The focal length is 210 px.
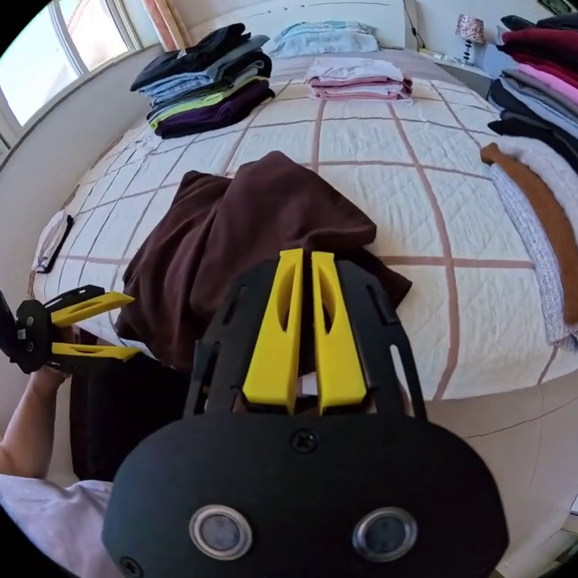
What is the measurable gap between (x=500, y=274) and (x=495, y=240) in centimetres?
5.5

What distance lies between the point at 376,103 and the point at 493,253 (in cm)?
48.0

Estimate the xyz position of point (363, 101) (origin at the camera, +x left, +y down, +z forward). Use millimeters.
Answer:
(-183, -490, 407)

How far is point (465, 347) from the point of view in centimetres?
18.1

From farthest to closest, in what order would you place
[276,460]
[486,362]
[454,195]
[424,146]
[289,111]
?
[289,111] > [424,146] > [454,195] > [486,362] > [276,460]

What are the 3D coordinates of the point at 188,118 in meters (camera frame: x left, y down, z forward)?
(0.322, -0.509, 0.492)

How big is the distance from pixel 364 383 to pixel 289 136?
47.6 centimetres

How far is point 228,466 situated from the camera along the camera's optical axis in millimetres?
41

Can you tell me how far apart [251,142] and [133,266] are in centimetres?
34.6

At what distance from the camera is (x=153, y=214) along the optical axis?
37.4 cm

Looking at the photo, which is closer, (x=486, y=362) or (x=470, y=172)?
(x=486, y=362)

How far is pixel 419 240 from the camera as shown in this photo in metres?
0.23

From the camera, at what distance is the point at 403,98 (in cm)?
37.4

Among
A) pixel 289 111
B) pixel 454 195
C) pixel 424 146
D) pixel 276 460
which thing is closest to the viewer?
pixel 276 460

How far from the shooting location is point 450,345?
0.616 feet

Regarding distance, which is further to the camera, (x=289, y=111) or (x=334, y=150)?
(x=289, y=111)

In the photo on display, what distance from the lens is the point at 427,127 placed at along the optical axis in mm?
323

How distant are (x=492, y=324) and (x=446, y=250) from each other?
10.9 cm

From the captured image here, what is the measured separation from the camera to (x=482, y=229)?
213mm

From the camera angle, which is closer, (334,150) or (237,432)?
(237,432)

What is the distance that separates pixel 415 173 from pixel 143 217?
525 mm

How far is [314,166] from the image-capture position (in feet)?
1.05

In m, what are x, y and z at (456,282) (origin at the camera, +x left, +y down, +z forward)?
(-0.195, -0.006, 0.201)
